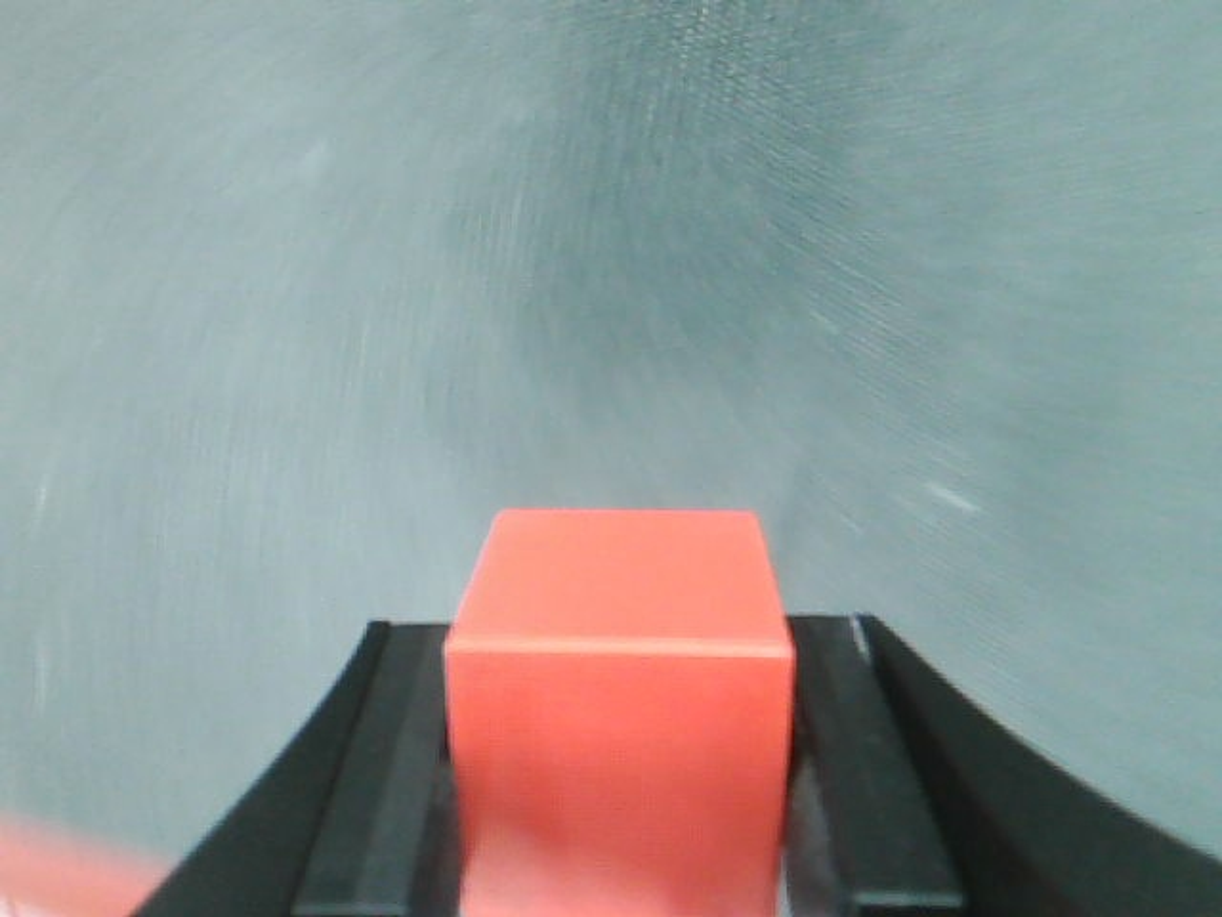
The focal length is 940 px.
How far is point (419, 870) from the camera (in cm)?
7.8
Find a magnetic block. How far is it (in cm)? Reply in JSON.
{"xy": [621, 648], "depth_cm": 9.2}
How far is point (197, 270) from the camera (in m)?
0.216
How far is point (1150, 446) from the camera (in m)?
0.198
